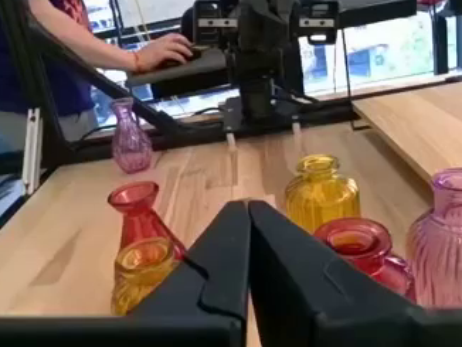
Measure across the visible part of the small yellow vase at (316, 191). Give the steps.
Physical size ≈ 5.5 cm
Edge pixels: (287, 203), (351, 179)
Apparent size = √((351 - 287)² + (203 - 179)²) = 68 px
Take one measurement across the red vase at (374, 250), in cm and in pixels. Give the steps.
Physical size ≈ 4.3 cm
Edge pixels: (333, 220), (413, 278)
Apparent size = √((413 - 333)² + (278 - 220)²) = 99 px
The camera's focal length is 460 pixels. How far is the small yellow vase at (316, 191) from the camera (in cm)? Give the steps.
Depth = focal length × physical size / apparent size = 460 × 5.5 / 68 = 37.2 cm
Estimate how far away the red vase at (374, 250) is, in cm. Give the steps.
Depth = focal length × physical size / apparent size = 460 × 4.3 / 99 = 20.0 cm
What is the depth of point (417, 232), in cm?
26.2
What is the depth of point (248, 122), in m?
0.77
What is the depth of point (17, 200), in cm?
68.7
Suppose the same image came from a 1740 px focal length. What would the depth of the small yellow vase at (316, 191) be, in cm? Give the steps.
Depth = focal length × physical size / apparent size = 1740 × 5.5 / 68 = 140.7 cm
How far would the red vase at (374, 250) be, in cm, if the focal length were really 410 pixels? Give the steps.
Depth = focal length × physical size / apparent size = 410 × 4.3 / 99 = 17.8 cm
